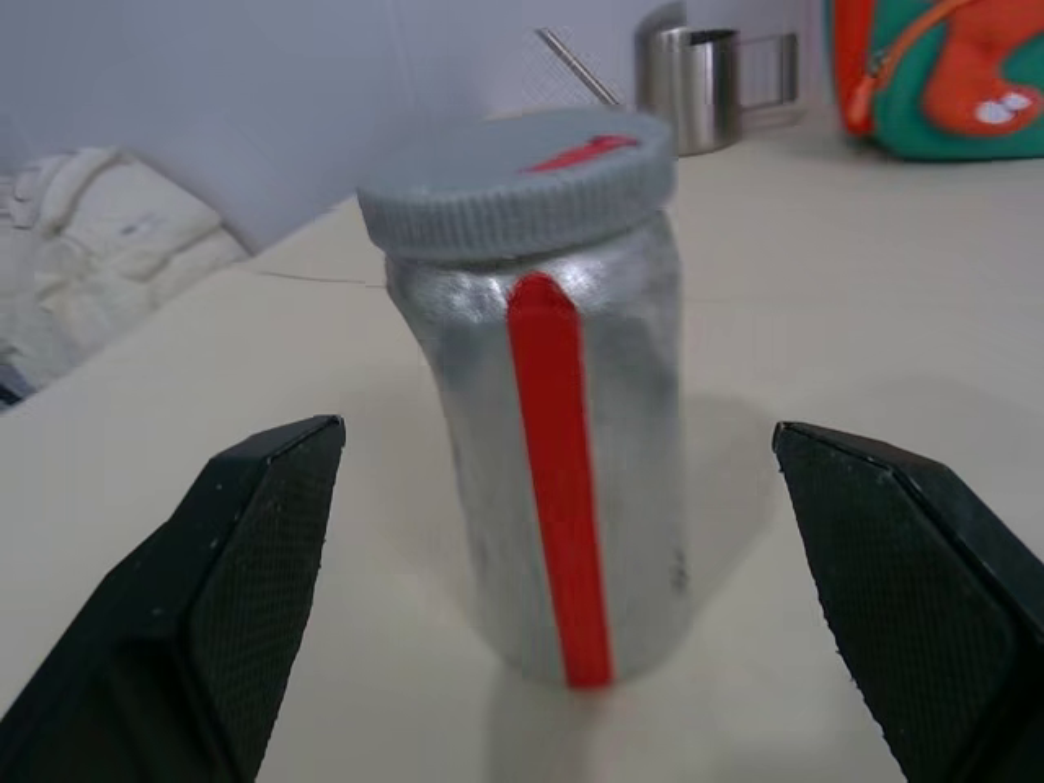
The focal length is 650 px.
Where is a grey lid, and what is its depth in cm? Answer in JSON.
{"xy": [519, 178], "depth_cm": 9.8}
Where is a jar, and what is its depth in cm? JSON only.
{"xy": [547, 473], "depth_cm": 11.8}
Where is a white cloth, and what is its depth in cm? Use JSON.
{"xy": [98, 269], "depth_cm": 88.8}
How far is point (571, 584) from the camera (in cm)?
13.8
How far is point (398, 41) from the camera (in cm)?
80.3
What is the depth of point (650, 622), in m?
0.155
